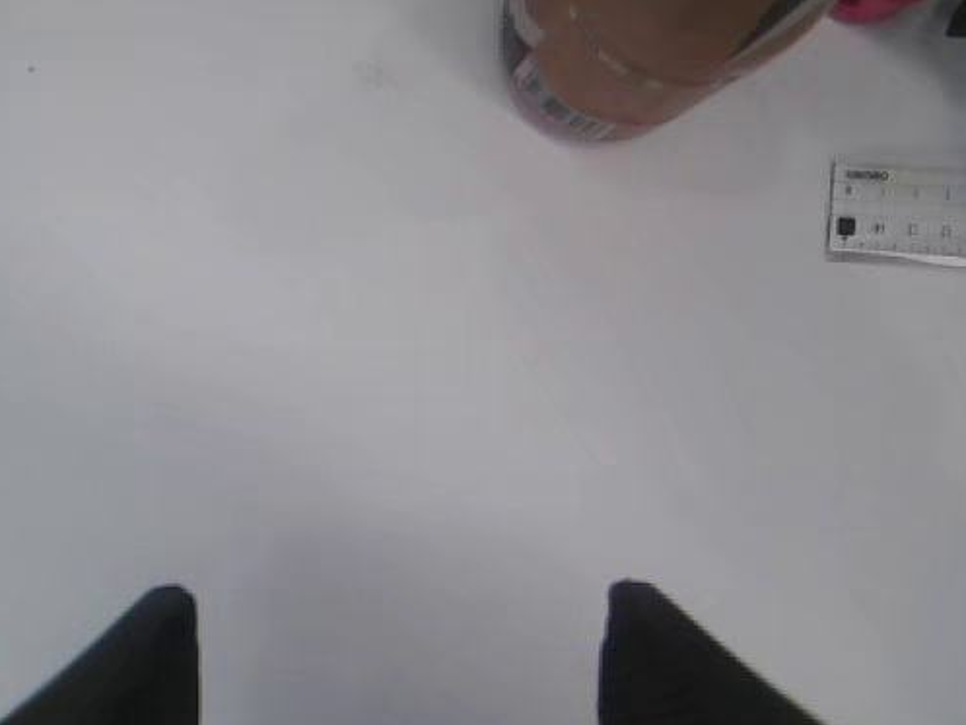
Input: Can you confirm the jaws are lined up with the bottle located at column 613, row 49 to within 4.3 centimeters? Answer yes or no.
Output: No.
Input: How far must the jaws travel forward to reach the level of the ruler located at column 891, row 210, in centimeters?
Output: About 18.6 centimeters.
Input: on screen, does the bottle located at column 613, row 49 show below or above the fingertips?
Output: Above.
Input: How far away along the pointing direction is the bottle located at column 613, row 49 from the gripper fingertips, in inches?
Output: About 4.7 inches.
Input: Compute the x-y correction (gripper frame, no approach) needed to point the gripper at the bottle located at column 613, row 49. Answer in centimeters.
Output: 4.6 centimeters to the right; 6.9 centimeters up.
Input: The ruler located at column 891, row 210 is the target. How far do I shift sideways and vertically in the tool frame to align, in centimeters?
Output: 14.6 centimeters to the right; 2.3 centimeters up.
